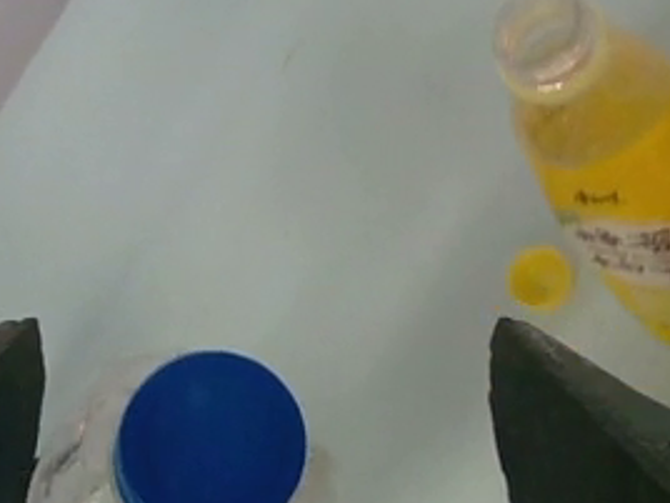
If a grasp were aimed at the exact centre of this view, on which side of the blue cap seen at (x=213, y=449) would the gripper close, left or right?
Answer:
Right.
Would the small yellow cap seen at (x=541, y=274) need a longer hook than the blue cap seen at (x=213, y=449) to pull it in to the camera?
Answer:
Yes.
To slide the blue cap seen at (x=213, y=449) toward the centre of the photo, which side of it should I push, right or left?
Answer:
Left.
